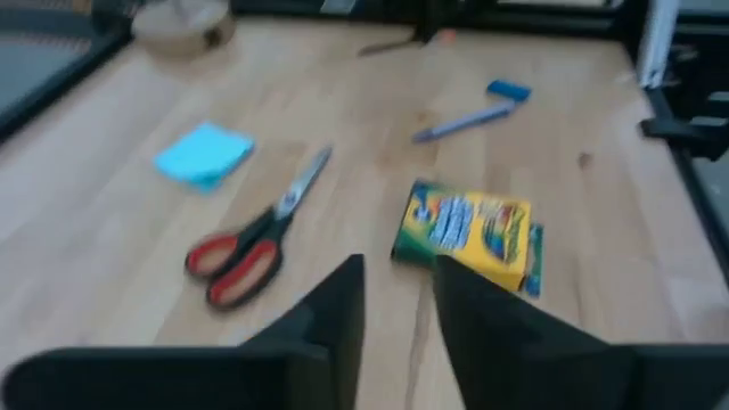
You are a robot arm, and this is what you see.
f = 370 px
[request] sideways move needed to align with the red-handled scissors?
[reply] 11.9 centimeters left
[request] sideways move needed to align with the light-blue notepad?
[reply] 18.0 centimeters left
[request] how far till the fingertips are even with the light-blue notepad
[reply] 28.7 centimeters
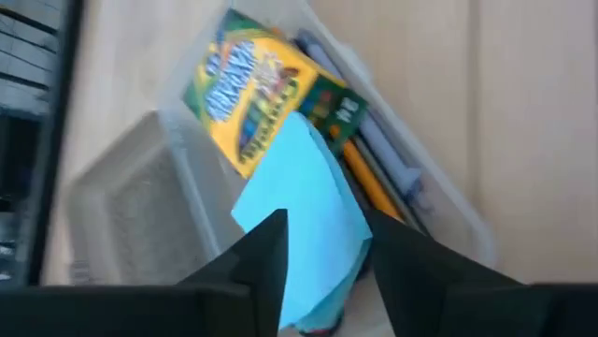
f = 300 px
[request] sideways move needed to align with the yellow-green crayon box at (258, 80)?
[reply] 3.4 centimeters left
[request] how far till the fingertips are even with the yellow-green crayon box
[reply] 7.5 centimeters
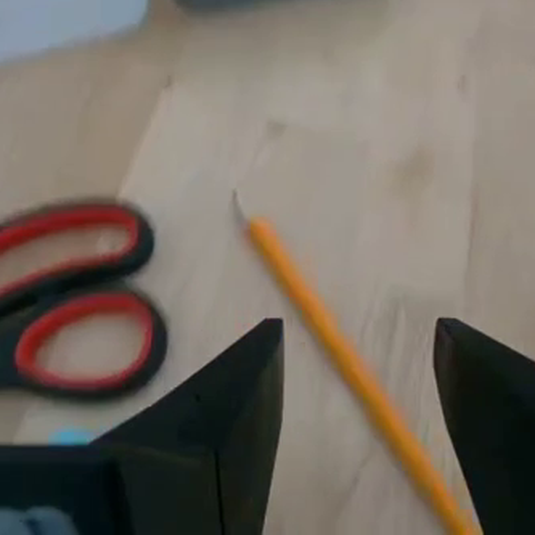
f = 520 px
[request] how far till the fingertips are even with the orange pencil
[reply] 5.7 centimeters
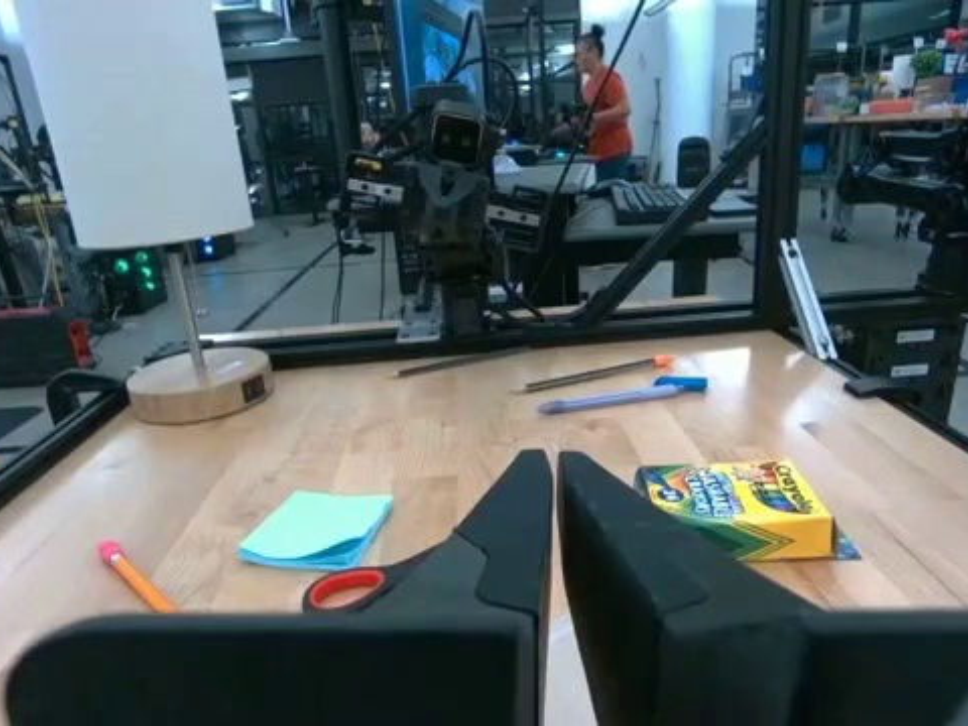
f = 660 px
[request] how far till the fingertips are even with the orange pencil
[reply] 25.0 centimeters
